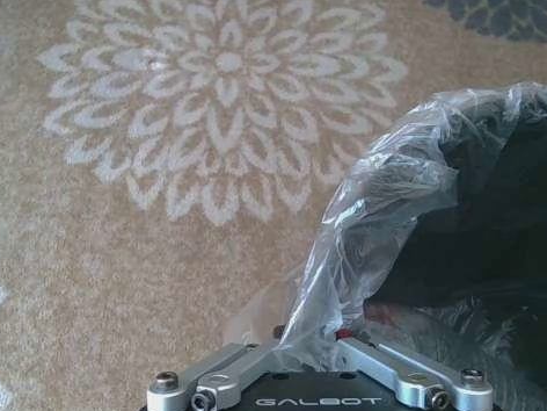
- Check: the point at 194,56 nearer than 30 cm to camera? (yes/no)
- No.
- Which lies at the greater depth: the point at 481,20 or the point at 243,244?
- The point at 481,20.
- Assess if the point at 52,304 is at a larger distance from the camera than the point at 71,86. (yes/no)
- No.
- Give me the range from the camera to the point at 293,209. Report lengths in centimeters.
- Roughly 51.2 cm.
